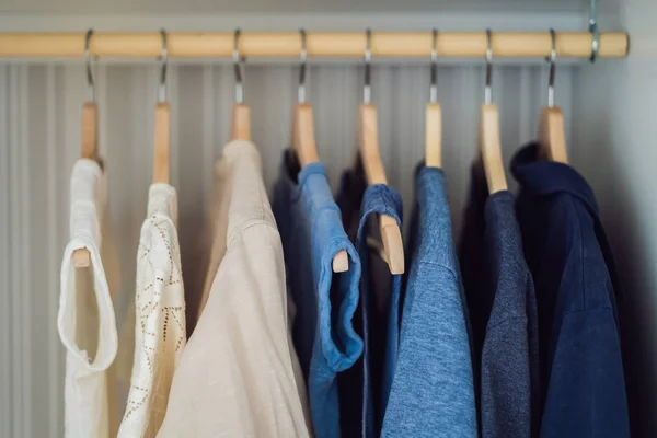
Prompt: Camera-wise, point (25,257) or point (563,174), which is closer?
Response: point (563,174)

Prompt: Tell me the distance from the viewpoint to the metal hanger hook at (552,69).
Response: 998 mm

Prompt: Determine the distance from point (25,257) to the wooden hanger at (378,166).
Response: 404 mm

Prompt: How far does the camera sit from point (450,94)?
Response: 1140 mm

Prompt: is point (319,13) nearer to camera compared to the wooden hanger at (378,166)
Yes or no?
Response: no

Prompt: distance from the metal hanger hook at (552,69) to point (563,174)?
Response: 115 mm

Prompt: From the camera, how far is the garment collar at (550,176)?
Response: 943 mm

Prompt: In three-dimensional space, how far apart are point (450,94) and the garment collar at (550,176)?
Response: 227 mm

